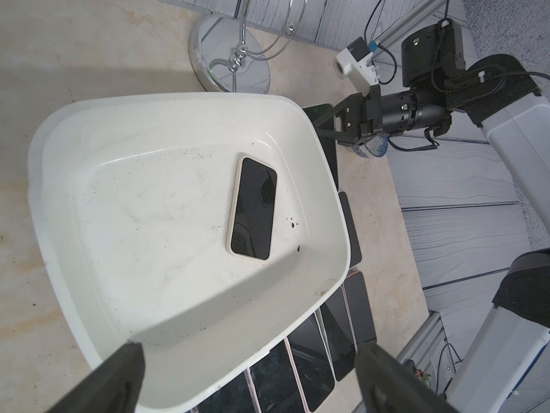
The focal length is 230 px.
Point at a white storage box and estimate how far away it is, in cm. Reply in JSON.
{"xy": [48, 160], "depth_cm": 17.8}
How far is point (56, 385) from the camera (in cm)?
21.9
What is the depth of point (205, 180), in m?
0.332
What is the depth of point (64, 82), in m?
0.257
